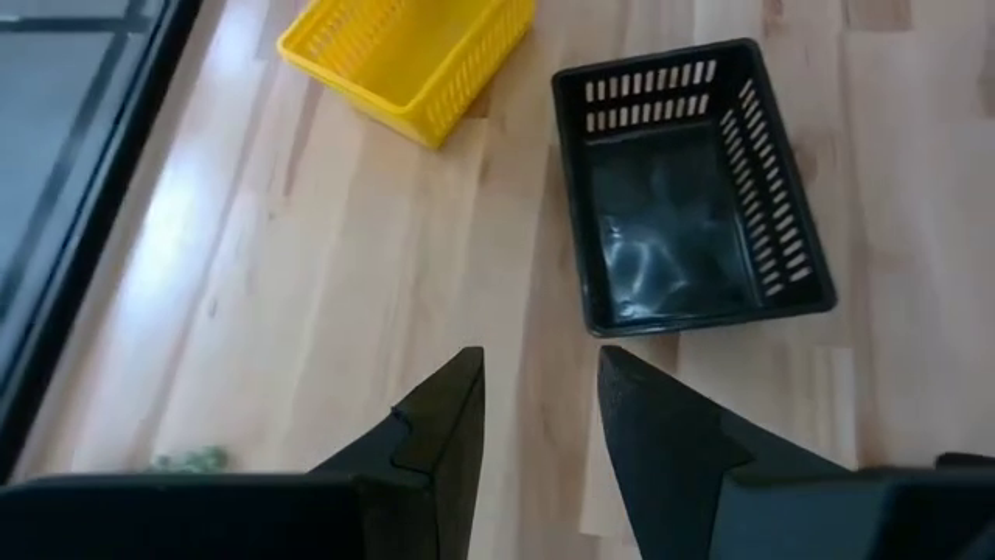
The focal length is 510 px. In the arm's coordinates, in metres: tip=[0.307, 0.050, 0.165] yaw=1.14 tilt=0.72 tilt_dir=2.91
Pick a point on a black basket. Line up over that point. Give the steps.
Black basket: at (695, 238)
Going straight down, the gripper lands at: (579, 432)
Error right in the picture ≈ 0.075 m
Error up in the picture ≈ 0.109 m
Picture right, in the arm's axes = (cos(yaw), sin(yaw)) = (cos(1.14), sin(1.14)) = (0.418, 0.909)
Picture up, in the arm's axes = (-sin(yaw), cos(yaw)) = (-0.909, 0.418)
Move = error right × picture right + error up × picture up = 0.075 × (0.418, 0.909) + 0.109 × (-0.909, 0.418) = (-0.068, 0.114) m
Goal = tip + move = (0.307, 0.050) + (-0.068, 0.114) = (0.239, 0.164) m
Length of the move = √((-0.068)² + 0.114²) = 0.133 m
Already lined up (within 0.02 m)? 0.133 ≥ 0.02, so no
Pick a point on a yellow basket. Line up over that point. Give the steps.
Yellow basket: at (409, 55)
Going straight down, the gripper lands at: (579, 432)
Error right in the picture ≈ -0.112 m
Error up in the picture ≈ 0.277 m
Picture right, in the arm's axes = (cos(yaw), sin(yaw)) = (cos(1.14), sin(1.14)) = (0.418, 0.909)
Picture up, in the arm's axes = (-sin(yaw), cos(yaw)) = (-0.909, 0.418)
Move = error right × picture right + error up × picture up = -0.112 × (0.418, 0.909) + 0.277 × (-0.909, 0.418) = (-0.299, 0.014) m
Goal = tip + move = (0.307, 0.050) + (-0.299, 0.014) = (0.008, 0.064) m
Length of the move = √((-0.299)² + 0.014²) = 0.299 m
Already lined up (within 0.02 m)? 0.299 ≥ 0.02, so no
